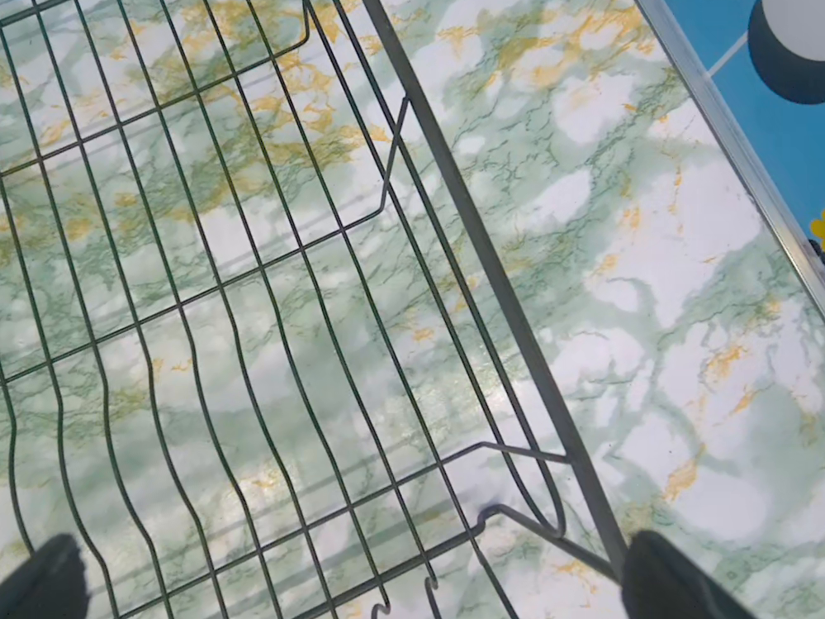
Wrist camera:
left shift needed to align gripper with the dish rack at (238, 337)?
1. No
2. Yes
2. Yes
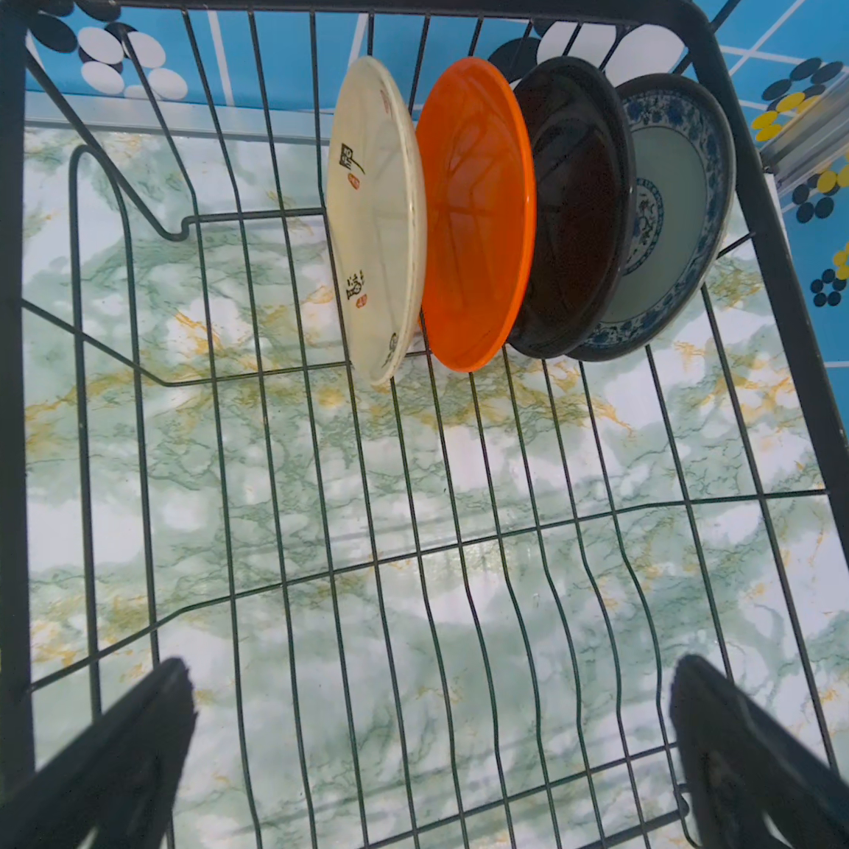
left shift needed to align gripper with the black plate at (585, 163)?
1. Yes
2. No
2. No
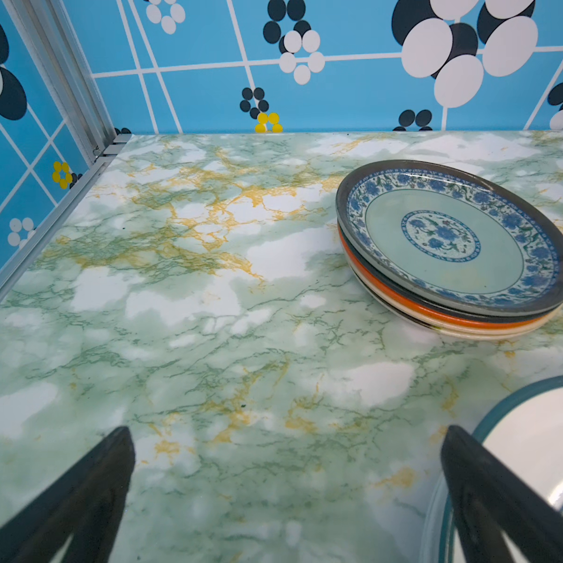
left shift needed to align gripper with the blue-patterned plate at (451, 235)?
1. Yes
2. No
2. No
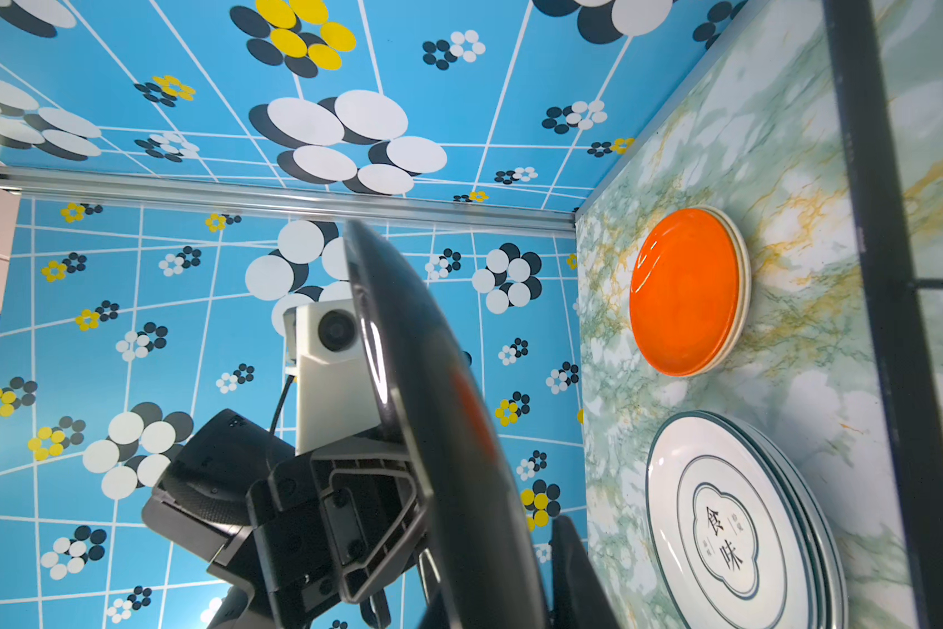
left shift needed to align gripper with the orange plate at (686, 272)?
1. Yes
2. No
2. No
